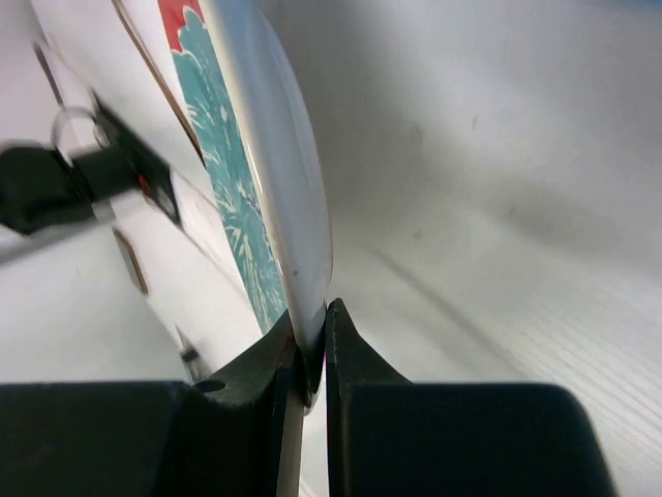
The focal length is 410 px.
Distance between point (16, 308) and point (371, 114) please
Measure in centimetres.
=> Around 95.8 cm
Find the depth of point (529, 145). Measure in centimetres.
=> Around 13.1 cm
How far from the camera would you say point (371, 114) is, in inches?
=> Around 6.9 in
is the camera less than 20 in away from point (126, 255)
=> No
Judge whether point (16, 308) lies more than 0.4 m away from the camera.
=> Yes
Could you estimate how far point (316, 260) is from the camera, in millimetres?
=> Around 114 mm
